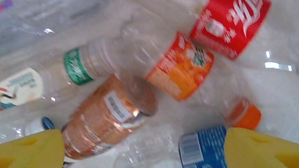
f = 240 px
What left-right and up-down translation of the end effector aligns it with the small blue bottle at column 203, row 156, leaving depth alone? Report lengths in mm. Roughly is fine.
53 to the right / 99 down
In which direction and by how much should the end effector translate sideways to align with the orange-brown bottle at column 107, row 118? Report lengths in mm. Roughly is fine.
31 to the left
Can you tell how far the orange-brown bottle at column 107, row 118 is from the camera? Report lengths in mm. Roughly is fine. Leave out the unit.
215
